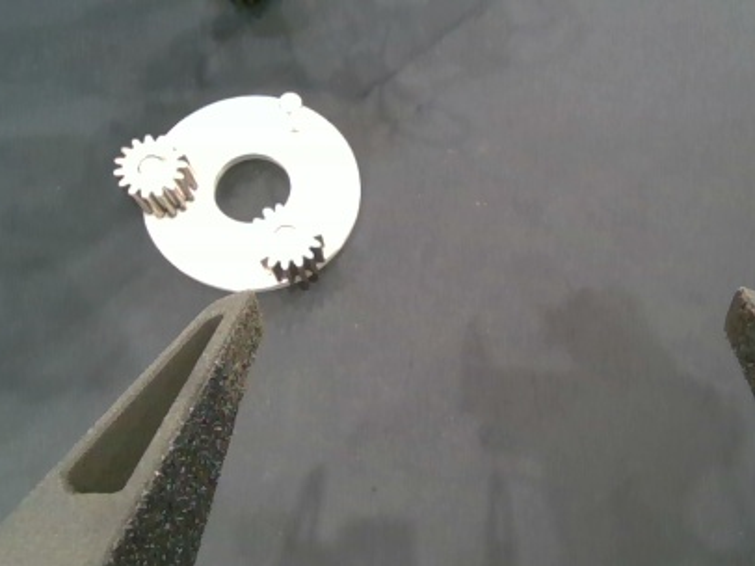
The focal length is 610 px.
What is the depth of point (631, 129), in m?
0.429
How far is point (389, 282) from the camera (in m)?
0.386
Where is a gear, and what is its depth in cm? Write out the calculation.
Position in the image: (155, 174)
Edges: (128, 147), (184, 204)
Size in pixels = √((184 − 128)² + (204 − 147)²) = 80 px
Actual size ≈ 4.7 cm
Depth = focal length × actual size / size in pixels = 610 × 4.7 / 80 = 35.8 cm
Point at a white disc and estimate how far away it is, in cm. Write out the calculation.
Position in the image: (253, 127)
Edges: (153, 241), (346, 144)
Size in pixels = √((346 − 153)² + (241 − 144)²) = 216 px
Actual size ≈ 13.8 cm
Depth = focal length × actual size / size in pixels = 610 × 13.8 / 216 = 39.0 cm
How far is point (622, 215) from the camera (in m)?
0.411
